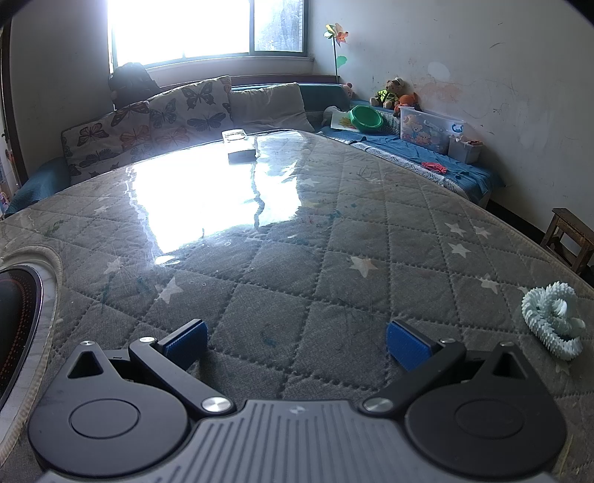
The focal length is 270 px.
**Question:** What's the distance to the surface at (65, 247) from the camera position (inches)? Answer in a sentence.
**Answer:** It's about 8.1 in away.

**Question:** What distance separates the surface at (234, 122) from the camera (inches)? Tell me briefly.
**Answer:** 69.6 in from the camera.

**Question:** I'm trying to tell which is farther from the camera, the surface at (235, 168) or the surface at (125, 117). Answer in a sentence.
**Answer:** I think the surface at (125, 117).

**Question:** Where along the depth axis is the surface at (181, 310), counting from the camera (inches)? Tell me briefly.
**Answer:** 6.0 in or so.

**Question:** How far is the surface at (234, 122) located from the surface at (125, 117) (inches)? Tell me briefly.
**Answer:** Looks like 30.4 in.

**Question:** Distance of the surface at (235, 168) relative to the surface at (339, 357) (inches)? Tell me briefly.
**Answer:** Best guess: 12.0 in.

